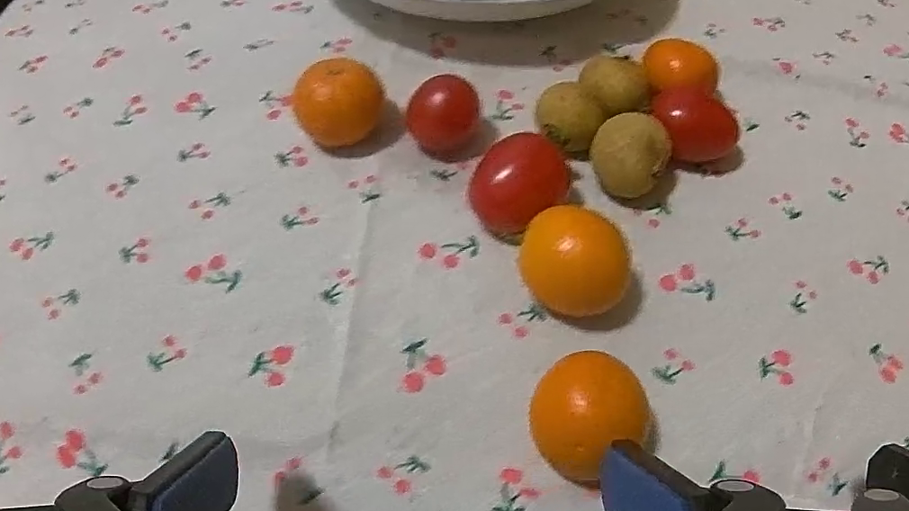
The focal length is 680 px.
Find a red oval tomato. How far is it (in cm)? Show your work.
Pixel: (522, 175)
Opposite edges: (475, 211), (558, 150)
Size in pixels = sqrt((558 - 475)^2 + (211 - 150)^2) = 103 px
Real size: about 3.5 cm
Distance from the camera = focal length * real size / size in pixels = 680 * 3.5 / 103 = 23.1 cm
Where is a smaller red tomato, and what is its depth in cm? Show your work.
Pixel: (442, 115)
Opposite edges: (405, 113), (480, 113)
Size in pixels = 480 - 405 = 75 px
Real size: about 2.7 cm
Distance from the camera = focal length * real size / size in pixels = 680 * 2.7 / 75 = 24.5 cm
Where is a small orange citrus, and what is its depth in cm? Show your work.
Pixel: (587, 403)
Opposite edges: (540, 452), (633, 374)
Size in pixels = sqrt((633 - 540)^2 + (452 - 374)^2) = 121 px
Real size: about 3.2 cm
Distance from the camera = focal length * real size / size in pixels = 680 * 3.2 / 121 = 18.0 cm
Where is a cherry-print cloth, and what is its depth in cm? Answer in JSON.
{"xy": [107, 257], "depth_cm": 22.8}
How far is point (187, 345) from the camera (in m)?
0.21
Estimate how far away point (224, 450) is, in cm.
13.6
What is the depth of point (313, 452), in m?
0.19
